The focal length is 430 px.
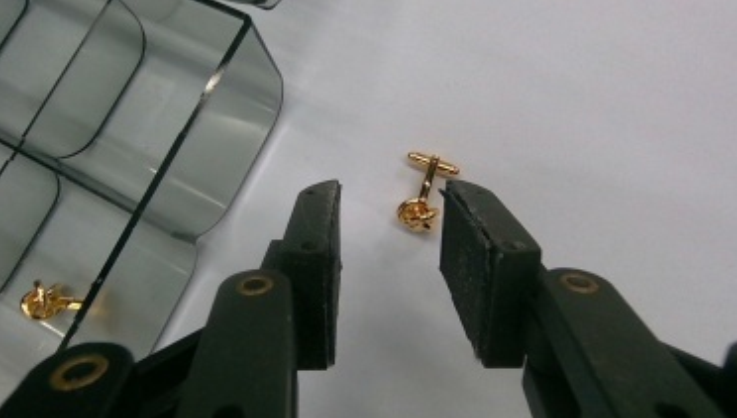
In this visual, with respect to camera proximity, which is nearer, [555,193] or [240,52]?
[240,52]

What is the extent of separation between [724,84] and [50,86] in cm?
24.3

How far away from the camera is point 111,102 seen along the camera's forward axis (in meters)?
0.16

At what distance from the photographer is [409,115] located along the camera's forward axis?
0.494 feet

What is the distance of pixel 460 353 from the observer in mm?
134

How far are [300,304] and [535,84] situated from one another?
0.12 m

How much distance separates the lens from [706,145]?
0.452ft

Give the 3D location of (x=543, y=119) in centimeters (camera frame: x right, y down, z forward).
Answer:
(5.9, -3.0, 14.5)

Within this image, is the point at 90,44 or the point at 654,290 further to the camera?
the point at 90,44

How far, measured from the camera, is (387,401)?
13.4 cm

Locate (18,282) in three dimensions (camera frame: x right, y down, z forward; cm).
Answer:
(-12.4, 2.6, 15.2)

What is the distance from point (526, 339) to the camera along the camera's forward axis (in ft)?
0.25

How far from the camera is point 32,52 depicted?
0.555ft

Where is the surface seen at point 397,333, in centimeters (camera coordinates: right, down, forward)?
(0.9, 4.0, 13.7)

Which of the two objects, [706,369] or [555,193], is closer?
[706,369]

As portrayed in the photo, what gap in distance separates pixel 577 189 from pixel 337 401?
102mm

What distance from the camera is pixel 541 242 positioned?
0.14 m

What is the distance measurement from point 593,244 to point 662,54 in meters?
0.07

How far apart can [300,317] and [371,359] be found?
6.9 centimetres

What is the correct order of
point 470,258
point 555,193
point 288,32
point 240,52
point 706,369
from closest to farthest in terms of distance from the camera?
point 706,369
point 470,258
point 240,52
point 555,193
point 288,32

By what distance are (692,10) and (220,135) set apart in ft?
0.54

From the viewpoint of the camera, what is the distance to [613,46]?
14.8 centimetres

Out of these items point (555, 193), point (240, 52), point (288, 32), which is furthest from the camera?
point (288, 32)
